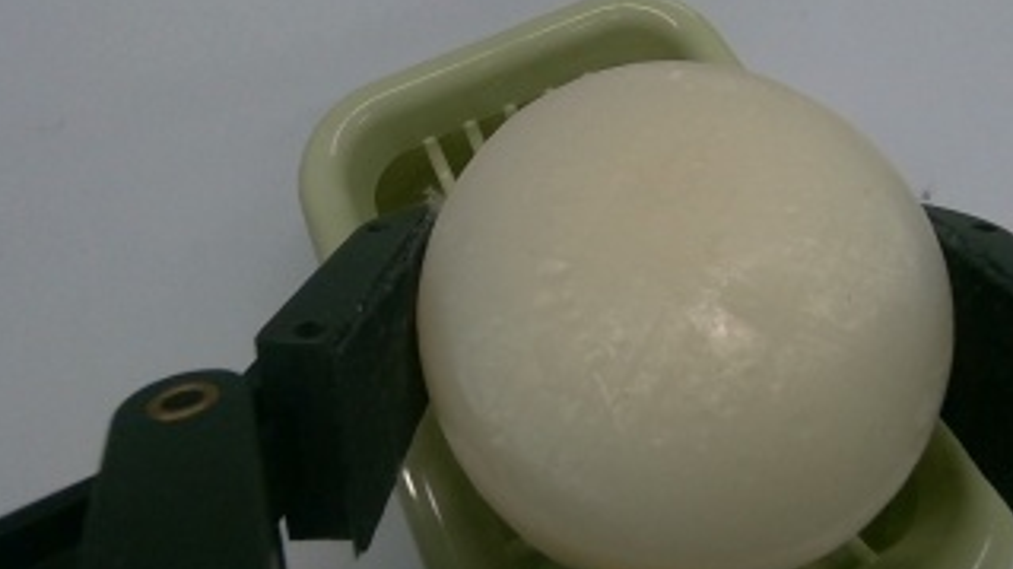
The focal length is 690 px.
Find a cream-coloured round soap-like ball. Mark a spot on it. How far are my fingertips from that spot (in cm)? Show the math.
Where the fingertips would meet: pixel (656, 256), depth ≈ 11.4 cm
Cream-coloured round soap-like ball: pixel (687, 303), depth ≈ 7.0 cm
Forward = object depth − fingertip depth = 7.0 − 11.4 = -4.4 cm
Right of the fingertips ≈ 0.0 cm
Down from the fingertips ≈ 0.2 cm
Distance = √(forward² + right² + down²) = √((-4.4)² + 0.0² + 0.2²) = 4.4 cm
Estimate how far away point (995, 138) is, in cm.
16.1
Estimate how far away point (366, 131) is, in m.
0.129
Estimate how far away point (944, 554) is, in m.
0.099
